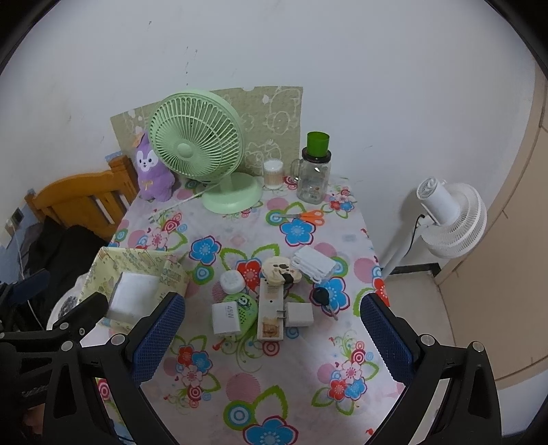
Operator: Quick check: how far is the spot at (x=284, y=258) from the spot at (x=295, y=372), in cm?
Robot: Roughly 22.9 cm.
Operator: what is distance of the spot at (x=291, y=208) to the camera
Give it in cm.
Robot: 54.6 cm, roughly.
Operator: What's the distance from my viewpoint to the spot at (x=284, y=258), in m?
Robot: 0.436 m or so.
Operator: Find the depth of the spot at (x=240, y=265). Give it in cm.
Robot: It's about 43.6 cm away.
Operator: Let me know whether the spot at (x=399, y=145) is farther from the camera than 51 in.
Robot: no
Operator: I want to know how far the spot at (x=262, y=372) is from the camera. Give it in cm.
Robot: Maybe 29.5 cm.
